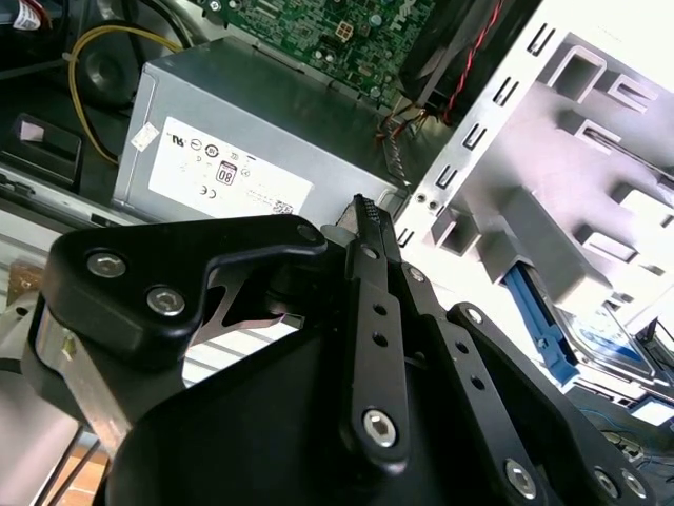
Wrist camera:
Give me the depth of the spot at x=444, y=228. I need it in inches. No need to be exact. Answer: ~14 in
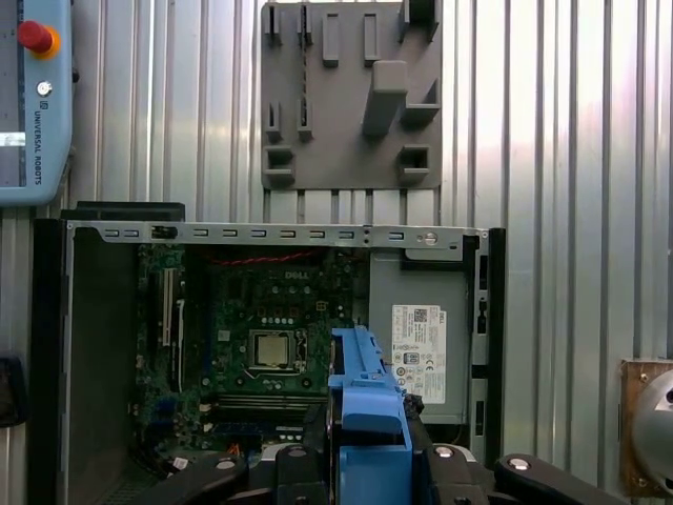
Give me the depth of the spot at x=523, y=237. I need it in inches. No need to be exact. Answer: ~19 in
